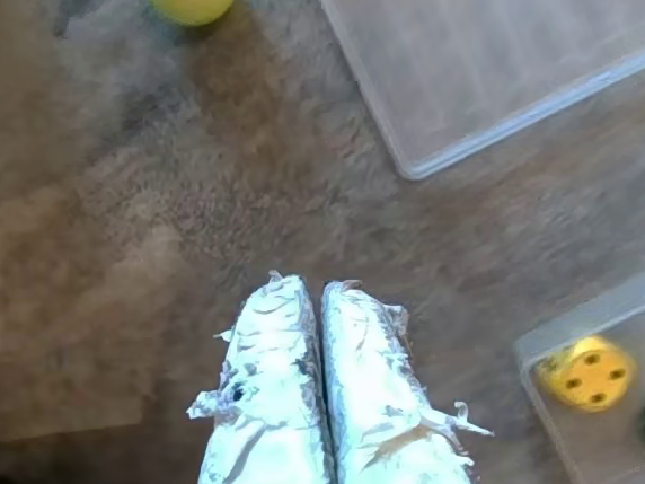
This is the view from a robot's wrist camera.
(1) Does the width of the yellow die at pixel (x=588, y=372) exceed 1.3 in? Return a boolean.
Solution: true
